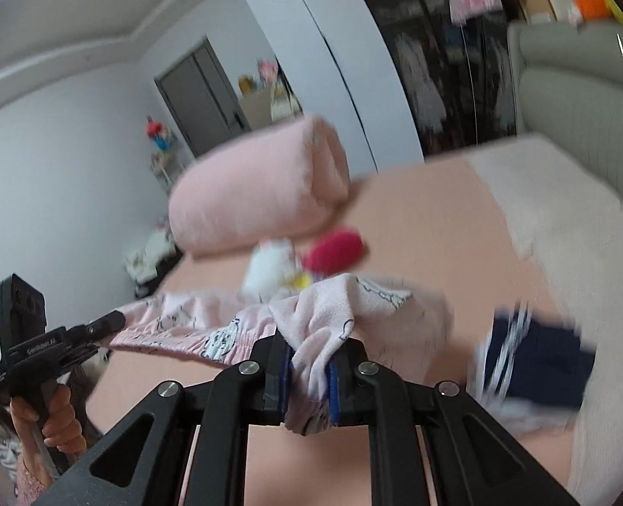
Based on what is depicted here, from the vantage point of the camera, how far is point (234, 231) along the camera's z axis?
99.5cm

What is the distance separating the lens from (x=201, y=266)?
1186 millimetres

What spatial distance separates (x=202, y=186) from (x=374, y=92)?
169.8 centimetres

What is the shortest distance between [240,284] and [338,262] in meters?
0.38

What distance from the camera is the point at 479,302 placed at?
49.4 centimetres

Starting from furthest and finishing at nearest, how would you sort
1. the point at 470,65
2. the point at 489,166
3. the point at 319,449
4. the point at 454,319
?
the point at 470,65 → the point at 489,166 → the point at 454,319 → the point at 319,449

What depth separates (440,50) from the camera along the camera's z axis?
60.13 inches

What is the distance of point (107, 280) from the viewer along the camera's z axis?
5.885 feet

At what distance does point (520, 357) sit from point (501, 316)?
0.07 m

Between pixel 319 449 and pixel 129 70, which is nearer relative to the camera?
pixel 319 449

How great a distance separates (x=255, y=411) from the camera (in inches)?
2.47

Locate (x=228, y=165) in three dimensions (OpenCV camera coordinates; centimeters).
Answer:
(-31.4, -33.0, 94.0)

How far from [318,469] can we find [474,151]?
128.9cm

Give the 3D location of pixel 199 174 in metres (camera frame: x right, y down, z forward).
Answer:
(-0.465, -0.331, 1.014)

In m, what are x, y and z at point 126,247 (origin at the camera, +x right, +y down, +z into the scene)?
(-1.670, -0.052, 1.999)

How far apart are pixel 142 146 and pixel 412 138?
2620mm

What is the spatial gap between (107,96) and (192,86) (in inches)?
36.58

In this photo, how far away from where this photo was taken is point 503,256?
0.56 m

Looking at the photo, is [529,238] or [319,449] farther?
[529,238]

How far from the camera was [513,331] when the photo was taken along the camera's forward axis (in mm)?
272

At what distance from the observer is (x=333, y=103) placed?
199.8cm

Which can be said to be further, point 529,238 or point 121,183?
point 121,183

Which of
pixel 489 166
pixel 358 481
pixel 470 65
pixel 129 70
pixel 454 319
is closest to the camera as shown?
pixel 358 481
